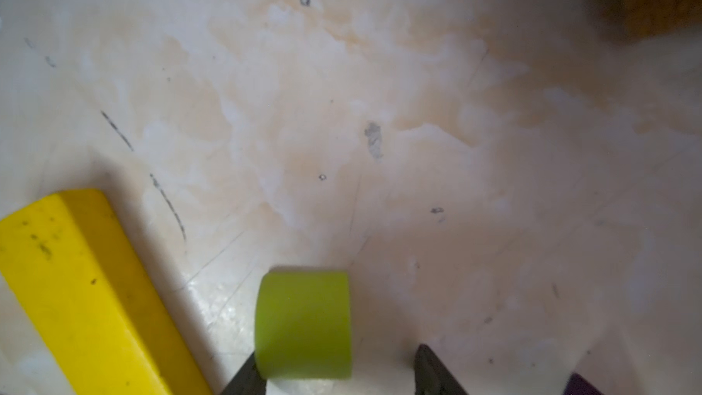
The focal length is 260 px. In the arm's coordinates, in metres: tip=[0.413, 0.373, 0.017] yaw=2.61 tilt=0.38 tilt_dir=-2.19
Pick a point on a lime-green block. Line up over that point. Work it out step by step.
Lime-green block: at (302, 314)
Spot straight below the gripper: (335, 369)
Error right in the image ≈ -0.011 m
Error up in the image ≈ 0.023 m
Image right, in the arm's axes = (cos(yaw), sin(yaw)) = (cos(2.61), sin(2.61)) = (-0.862, 0.507)
Image up, in the arm's axes = (-sin(yaw), cos(yaw)) = (-0.507, -0.862)
Move = error right · image right + error up · image up = -0.011 · (-0.862, 0.507) + 0.023 · (-0.507, -0.862) = (-0.002, -0.025) m
Target = tip + move = (0.413, 0.373) + (-0.002, -0.025) = (0.411, 0.348) m
Distance to move = √((-0.002)² + (-0.025)²) = 0.025 m
Already lined up (within 0.02 m)? 0.025 ≥ 0.02, so no
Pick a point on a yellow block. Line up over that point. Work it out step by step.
Yellow block: at (60, 249)
Spot straight below the gripper: (335, 369)
Error right in the image ≈ -0.085 m
Error up in the image ≈ 0.044 m
Image right, in the arm's axes = (cos(yaw), sin(yaw)) = (cos(2.61), sin(2.61)) = (-0.862, 0.507)
Image up, in the arm's axes = (-sin(yaw), cos(yaw)) = (-0.507, -0.862)
Move = error right · image right + error up · image up = -0.085 · (-0.862, 0.507) + 0.044 · (-0.507, -0.862) = (0.051, -0.081) m
Target = tip + move = (0.413, 0.373) + (0.051, -0.081) = (0.464, 0.292) m
Distance to move = √(0.051² + (-0.081)²) = 0.096 m
Already lined up (within 0.02 m)? 0.096 ≥ 0.02, so no
